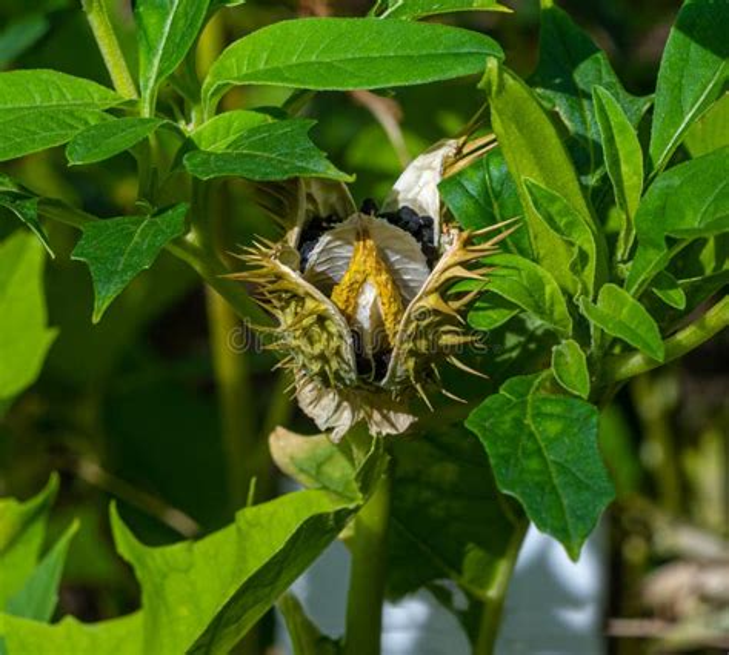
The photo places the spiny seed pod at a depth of 0.385 m.
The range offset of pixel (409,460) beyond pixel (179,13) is 0.077 m.
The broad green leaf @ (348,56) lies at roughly 0.374 m from the camera.
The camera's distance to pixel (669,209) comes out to 0.370 m.
